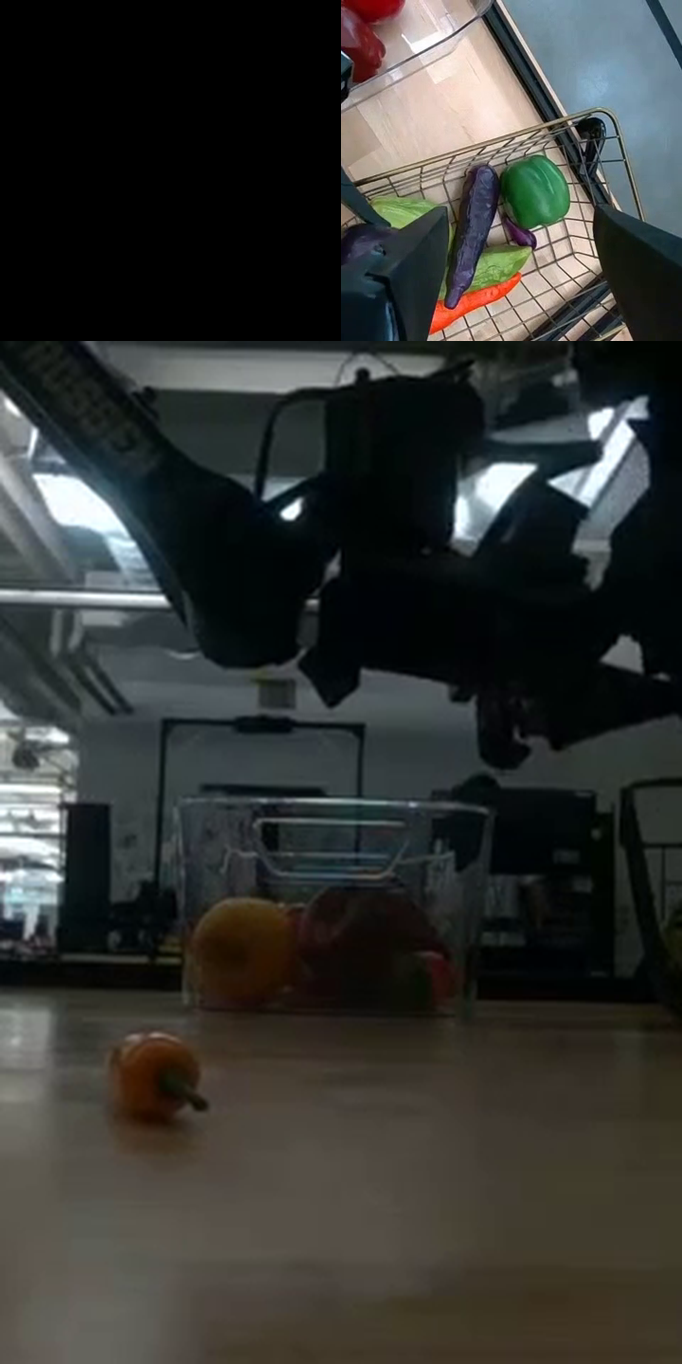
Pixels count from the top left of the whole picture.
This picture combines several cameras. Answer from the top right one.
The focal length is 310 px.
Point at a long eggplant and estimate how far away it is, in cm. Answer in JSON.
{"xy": [475, 228], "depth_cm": 34.1}
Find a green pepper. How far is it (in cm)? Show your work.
Location: (536, 192)
Edges: (526, 157), (543, 225)
Span in pixels = sqrt((543 - 526)**2 + (225 - 157)**2) = 70 px
Actual span ~ 7.9 cm
Distance from the camera = focal length * actual span / span in pixels = 310 * 7.9 / 70 = 35.0 cm
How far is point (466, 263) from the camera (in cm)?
32.8
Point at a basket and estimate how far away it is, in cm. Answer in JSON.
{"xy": [603, 128], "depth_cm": 40.0}
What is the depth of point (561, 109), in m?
0.412
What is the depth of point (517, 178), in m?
0.348
